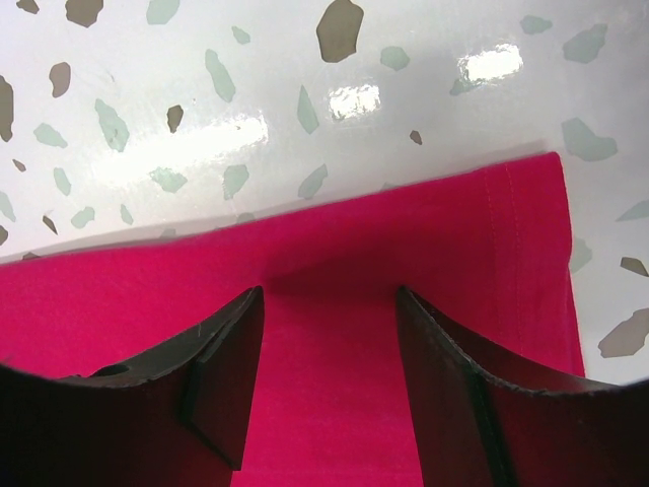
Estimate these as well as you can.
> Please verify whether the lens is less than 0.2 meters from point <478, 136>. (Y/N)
Y
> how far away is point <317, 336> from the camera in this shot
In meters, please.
0.162 meters
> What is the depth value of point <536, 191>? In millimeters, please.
129 millimeters
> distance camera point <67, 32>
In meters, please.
0.144 meters
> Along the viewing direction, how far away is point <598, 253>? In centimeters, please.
13.4 centimeters
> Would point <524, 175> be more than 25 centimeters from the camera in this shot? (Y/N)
N
